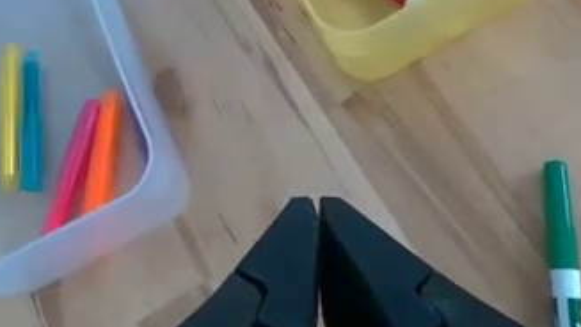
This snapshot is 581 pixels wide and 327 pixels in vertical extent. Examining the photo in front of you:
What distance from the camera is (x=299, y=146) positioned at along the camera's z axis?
29.3cm

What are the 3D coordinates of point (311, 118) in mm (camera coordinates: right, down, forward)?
(10, -24, 296)

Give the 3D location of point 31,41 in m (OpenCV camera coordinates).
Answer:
(-0.160, -0.075, 0.342)

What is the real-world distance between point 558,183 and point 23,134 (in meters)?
0.28

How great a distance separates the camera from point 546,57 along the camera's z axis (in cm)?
28.1

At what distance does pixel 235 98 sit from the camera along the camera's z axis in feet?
1.01

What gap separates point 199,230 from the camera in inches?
11.42

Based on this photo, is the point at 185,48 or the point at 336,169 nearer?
the point at 336,169

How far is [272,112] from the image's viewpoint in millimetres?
301

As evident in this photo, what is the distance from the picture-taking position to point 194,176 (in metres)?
0.30

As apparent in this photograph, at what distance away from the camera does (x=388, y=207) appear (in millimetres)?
276

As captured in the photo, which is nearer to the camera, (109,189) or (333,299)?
(333,299)

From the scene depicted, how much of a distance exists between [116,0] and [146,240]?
151 millimetres

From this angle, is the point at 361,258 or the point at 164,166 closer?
the point at 361,258

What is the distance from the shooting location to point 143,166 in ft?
1.00

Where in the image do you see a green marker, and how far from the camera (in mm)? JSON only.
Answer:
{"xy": [557, 244], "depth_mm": 249}

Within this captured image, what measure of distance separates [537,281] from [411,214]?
0.194 feet

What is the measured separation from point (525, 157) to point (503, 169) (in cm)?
1.1
